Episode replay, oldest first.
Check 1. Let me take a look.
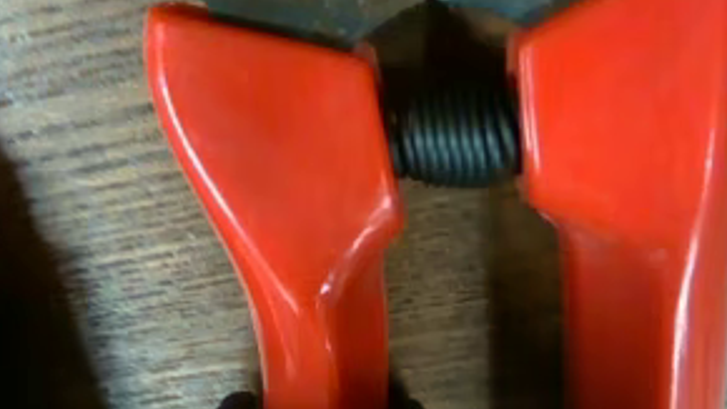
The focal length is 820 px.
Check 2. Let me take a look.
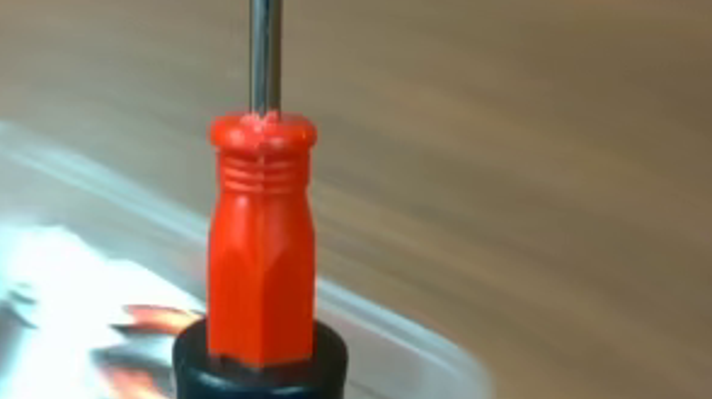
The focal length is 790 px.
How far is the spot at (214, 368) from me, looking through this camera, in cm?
7.6 centimetres
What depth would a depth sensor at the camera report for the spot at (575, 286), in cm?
44.4 centimetres
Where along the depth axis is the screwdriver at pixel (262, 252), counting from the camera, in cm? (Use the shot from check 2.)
7.4 centimetres
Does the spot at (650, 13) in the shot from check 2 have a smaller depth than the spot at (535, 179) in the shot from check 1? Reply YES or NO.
NO
